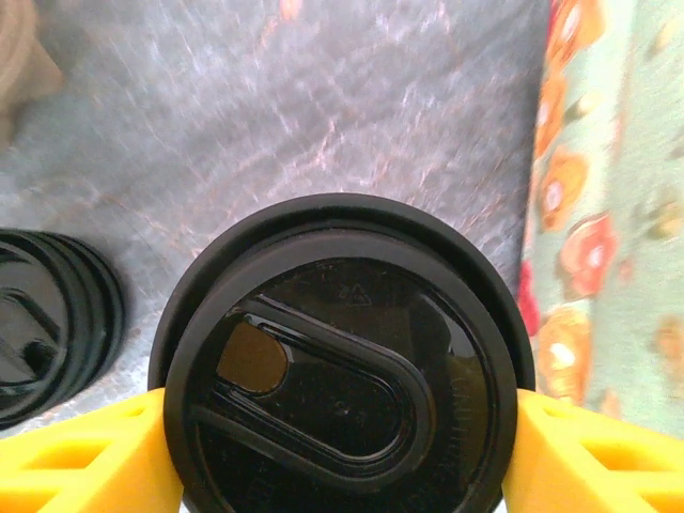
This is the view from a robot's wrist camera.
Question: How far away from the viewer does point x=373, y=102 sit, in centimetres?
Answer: 23.6 cm.

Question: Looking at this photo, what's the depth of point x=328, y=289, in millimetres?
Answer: 83 mm.

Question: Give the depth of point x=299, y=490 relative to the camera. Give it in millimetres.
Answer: 84 mm.

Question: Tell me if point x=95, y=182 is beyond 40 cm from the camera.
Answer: No.

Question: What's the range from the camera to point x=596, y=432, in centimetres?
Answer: 7.2 cm.

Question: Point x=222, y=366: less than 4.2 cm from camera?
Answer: No.

